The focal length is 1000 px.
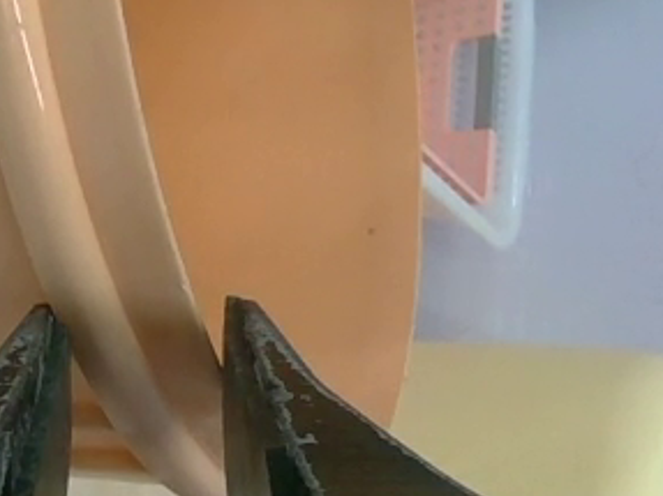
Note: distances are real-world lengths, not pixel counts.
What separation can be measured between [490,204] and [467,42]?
5.40 inches

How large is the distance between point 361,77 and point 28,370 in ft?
0.65

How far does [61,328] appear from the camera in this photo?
0.430ft

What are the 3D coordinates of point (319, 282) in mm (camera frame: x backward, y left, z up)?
(-274, 4, -9)

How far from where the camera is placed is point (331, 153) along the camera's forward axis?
290mm

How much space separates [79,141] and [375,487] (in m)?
0.07

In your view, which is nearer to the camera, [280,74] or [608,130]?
[280,74]

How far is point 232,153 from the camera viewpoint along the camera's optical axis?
285 mm

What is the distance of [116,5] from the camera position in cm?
12.5

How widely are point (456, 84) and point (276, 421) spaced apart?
27.10 inches

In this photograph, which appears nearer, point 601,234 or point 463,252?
point 601,234

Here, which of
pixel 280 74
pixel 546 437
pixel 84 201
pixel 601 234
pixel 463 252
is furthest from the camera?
pixel 463 252

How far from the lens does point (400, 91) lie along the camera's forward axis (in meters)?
0.29

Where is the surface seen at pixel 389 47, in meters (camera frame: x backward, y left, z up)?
(-0.296, -0.016, 0.059)

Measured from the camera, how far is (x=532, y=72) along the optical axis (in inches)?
33.12

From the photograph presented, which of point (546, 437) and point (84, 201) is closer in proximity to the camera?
point (84, 201)

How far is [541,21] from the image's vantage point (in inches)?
33.58

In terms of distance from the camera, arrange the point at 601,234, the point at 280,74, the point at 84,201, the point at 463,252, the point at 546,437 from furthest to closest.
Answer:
the point at 463,252 → the point at 601,234 → the point at 546,437 → the point at 280,74 → the point at 84,201

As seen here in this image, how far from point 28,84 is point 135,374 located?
0.04 meters

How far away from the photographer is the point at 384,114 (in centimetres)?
29.3

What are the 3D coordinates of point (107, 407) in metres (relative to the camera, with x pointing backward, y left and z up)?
(-0.144, 0.033, -0.023)

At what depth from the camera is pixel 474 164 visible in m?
0.74

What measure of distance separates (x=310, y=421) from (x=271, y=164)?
0.19m
